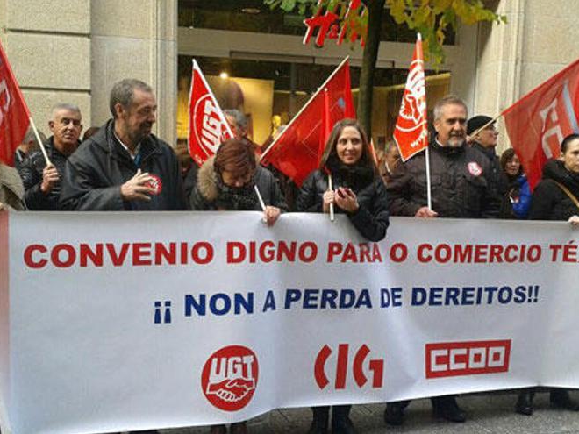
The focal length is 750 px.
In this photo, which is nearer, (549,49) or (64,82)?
(64,82)

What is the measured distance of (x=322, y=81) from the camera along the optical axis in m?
9.51

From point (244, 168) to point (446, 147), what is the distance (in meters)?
1.51

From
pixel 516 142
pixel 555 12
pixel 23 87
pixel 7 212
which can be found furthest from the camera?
pixel 555 12

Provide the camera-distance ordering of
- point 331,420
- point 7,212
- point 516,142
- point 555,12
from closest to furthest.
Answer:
point 7,212, point 331,420, point 516,142, point 555,12

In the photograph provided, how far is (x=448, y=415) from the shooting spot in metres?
4.78

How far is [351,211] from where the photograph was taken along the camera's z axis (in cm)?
413

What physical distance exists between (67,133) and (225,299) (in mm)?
1831

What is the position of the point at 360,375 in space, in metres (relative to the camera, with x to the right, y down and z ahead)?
(0.41, 0.92, 4.35)

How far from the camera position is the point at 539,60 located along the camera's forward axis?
9.19 meters

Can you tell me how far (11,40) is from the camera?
24.2ft

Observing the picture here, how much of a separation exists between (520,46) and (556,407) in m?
5.35

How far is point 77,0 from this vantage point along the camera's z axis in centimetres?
752

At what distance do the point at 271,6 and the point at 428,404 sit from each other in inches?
136

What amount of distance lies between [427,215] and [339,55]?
5.34 m

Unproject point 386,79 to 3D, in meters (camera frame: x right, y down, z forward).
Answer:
(1.27, -1.80, 9.82)

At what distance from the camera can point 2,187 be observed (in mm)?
3783

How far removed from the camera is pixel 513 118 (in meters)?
5.68

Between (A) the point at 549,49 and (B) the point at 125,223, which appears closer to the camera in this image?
(B) the point at 125,223

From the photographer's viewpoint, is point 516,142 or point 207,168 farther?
point 516,142

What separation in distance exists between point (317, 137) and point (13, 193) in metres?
1.99

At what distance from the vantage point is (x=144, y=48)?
25.9ft

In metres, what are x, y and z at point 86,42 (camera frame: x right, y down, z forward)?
(-2.01, -1.73, 7.58)
